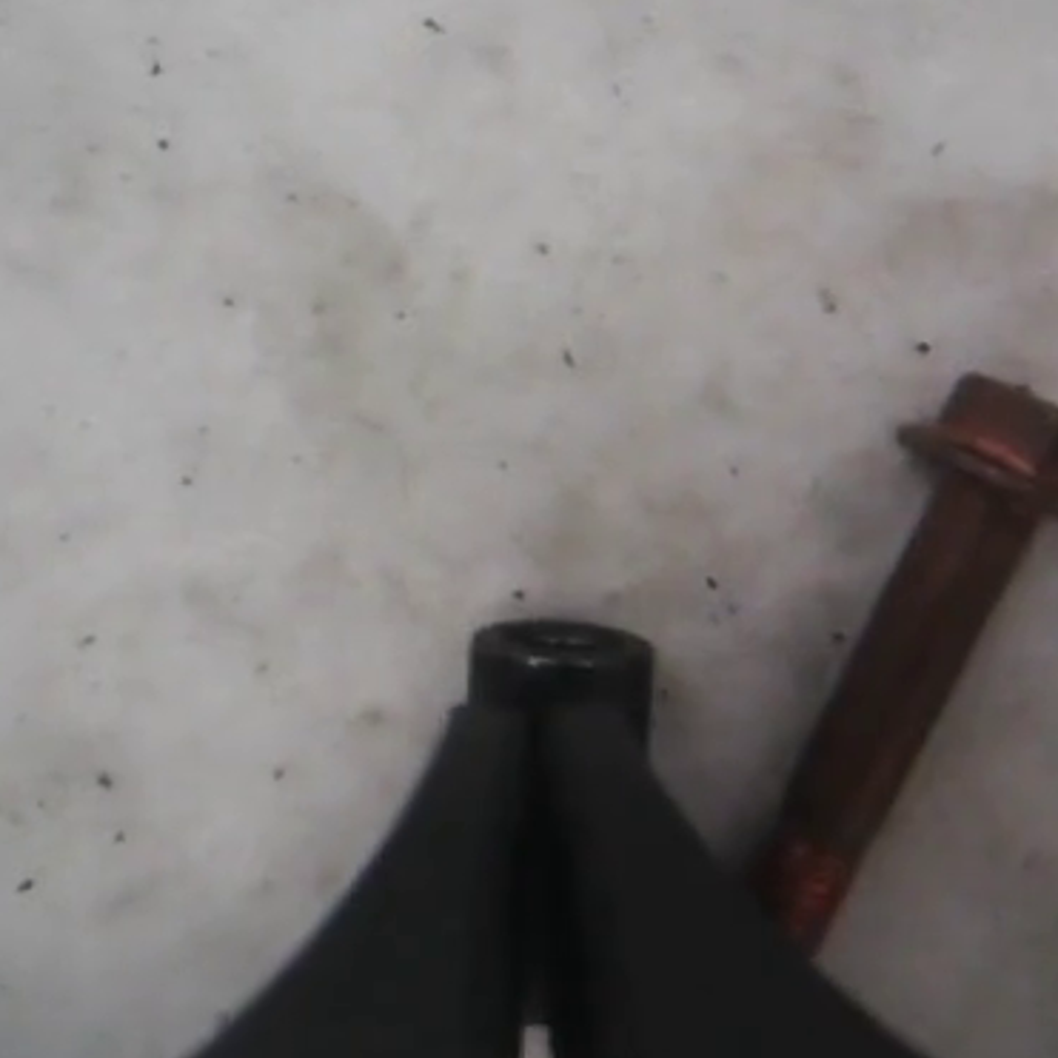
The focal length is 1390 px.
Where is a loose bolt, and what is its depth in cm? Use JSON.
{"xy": [922, 640], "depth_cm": 13.4}
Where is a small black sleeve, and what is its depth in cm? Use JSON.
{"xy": [557, 657], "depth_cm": 13.3}
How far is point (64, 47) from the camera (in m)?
0.142
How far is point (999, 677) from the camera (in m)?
0.144
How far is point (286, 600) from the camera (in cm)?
14.5
